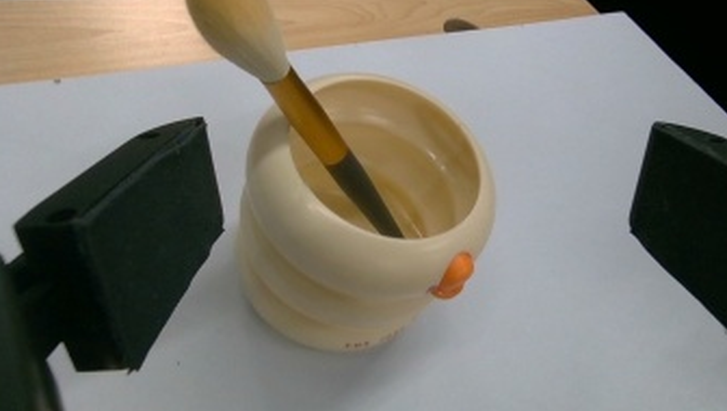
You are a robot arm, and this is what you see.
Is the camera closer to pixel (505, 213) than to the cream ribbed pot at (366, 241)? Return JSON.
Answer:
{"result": false}
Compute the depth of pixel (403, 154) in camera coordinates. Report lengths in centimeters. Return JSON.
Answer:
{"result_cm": 23.6}
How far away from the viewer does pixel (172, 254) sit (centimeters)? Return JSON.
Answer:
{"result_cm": 7.9}
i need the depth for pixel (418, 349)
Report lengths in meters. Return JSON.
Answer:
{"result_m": 0.248}
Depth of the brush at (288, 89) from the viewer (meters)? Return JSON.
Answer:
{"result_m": 0.146}
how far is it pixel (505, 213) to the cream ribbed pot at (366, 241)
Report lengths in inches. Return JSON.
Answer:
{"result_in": 7.3}
